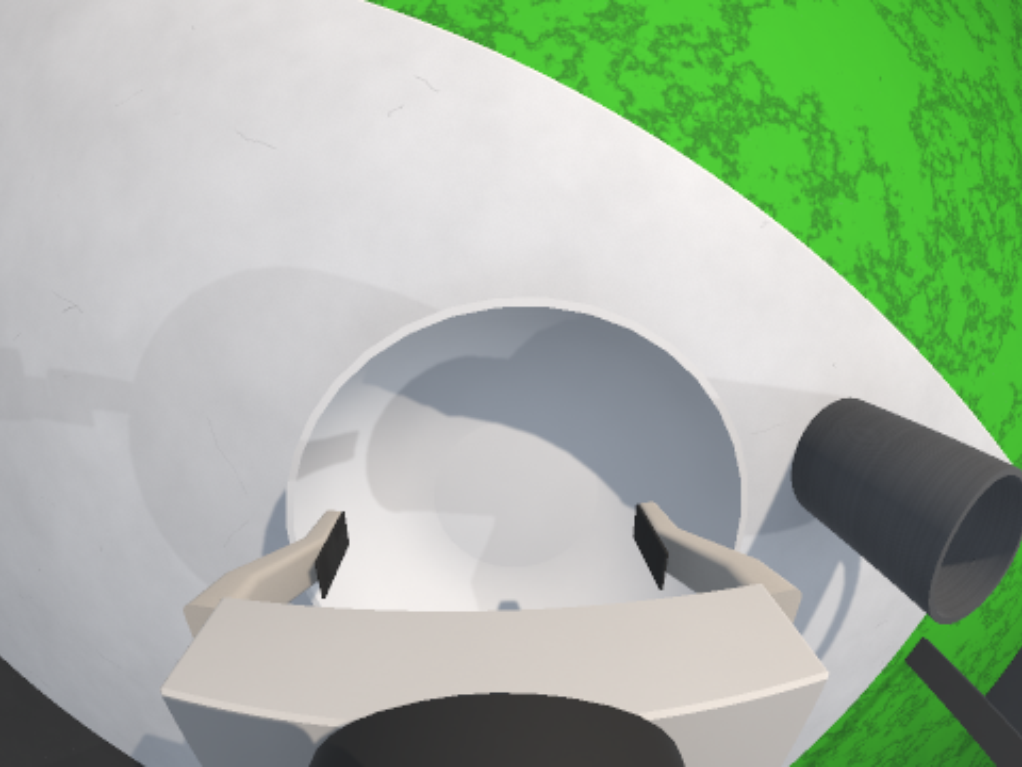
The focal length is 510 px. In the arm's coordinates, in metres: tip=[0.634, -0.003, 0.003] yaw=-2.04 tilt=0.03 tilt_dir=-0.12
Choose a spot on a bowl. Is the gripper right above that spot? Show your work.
Bowl: pixel (514, 461)
Where the gripper would land: (490, 455)
Error right in the image ≈ 0.010 m
Error up in the image ≈ -0.003 m
Image right, in the arm's axes = (cos(yaw), sin(yaw)) = (cos(-2.04), sin(-2.04)) = (-0.452, -0.892)
Image up, in the arm's axes = (-sin(yaw), cos(yaw)) = (0.892, -0.452)
Move = error right × image right + error up × image up = 0.010 × (-0.452, -0.892) + (-0.003) × (0.892, -0.452) = (-0.007, -0.008) m
New position = tip + move = (0.634, -0.003) + (-0.007, -0.008) = (0.627, -0.011) m
Length of the move = √((-0.007)² + (-0.008)²) = 0.011 m
Lined up (within 0.02 m)? 0.011 < 0.02, so yes
